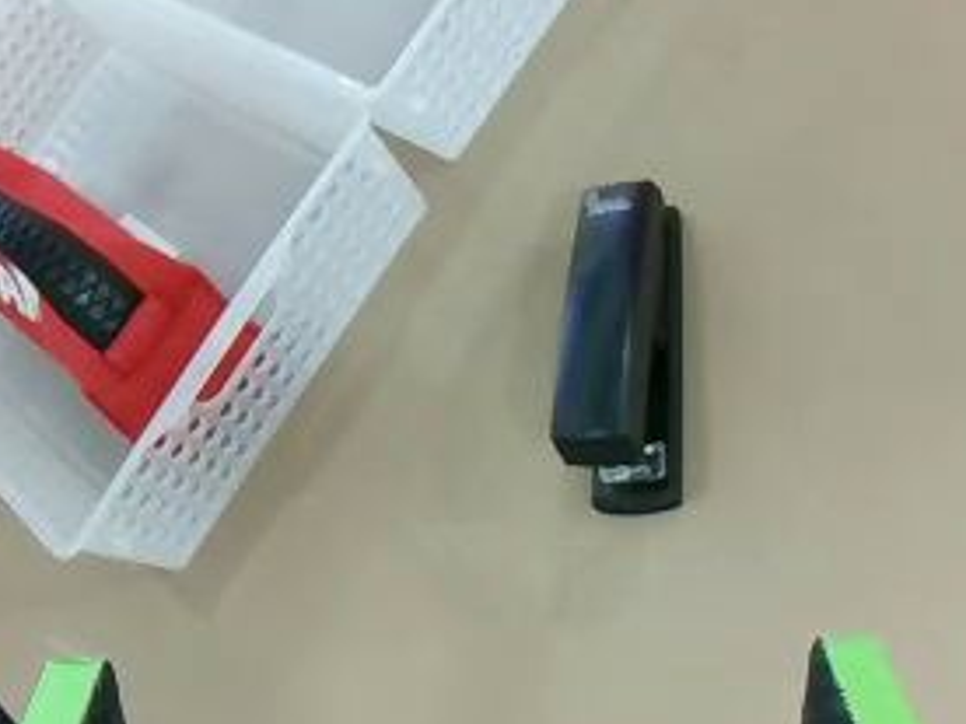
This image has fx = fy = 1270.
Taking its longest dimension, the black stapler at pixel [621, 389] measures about 118 millimeters.
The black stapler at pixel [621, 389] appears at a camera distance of 412 millimeters.
